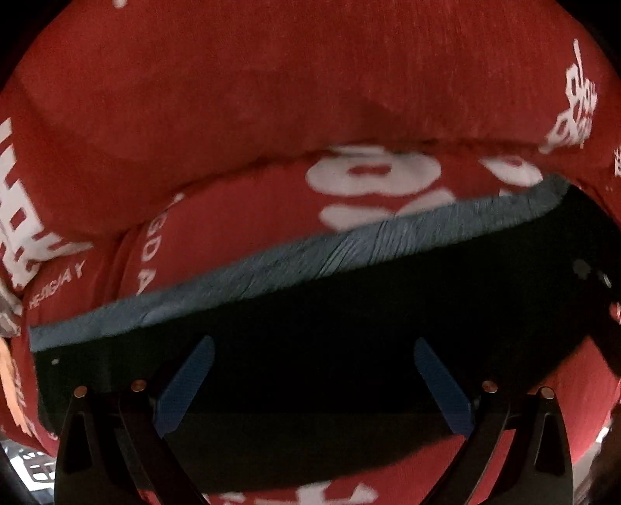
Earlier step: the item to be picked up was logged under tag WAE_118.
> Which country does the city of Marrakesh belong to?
Marrakesh is a city in Morocco.
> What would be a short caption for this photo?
Gripper over dark cloth on printed red fabric
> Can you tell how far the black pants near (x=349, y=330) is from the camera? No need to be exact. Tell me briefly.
About 149 millimeters.
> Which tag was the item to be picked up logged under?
WAE_118
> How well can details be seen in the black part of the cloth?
Not well, because the black area is so dark that few details show.
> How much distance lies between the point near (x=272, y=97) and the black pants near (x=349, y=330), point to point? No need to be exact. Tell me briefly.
About 171 millimeters, straight-line.
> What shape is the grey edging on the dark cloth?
It is a long, narrow band that runs at a slant.
